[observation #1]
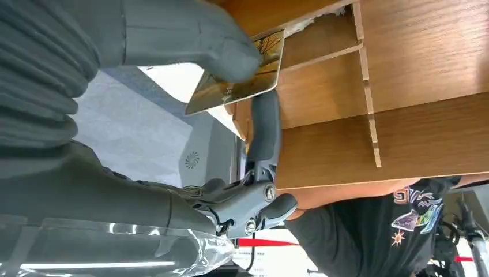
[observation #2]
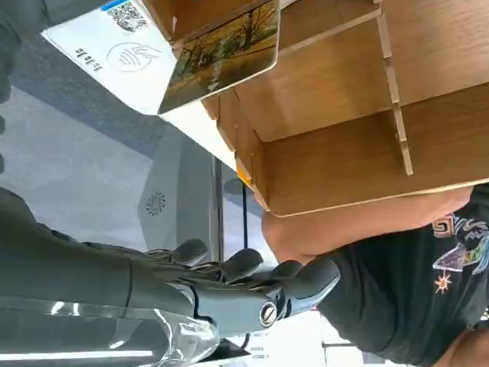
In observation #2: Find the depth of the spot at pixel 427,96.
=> ~25.0 cm.
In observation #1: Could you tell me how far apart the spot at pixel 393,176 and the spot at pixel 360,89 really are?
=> ~8.1 cm.
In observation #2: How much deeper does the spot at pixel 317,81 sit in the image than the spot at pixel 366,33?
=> ~3.4 cm.
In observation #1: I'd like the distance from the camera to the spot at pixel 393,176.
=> ~20.5 cm.
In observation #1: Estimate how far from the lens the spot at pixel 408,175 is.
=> ~20.0 cm.
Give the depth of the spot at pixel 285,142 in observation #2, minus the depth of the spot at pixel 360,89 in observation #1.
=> 7.1 cm.
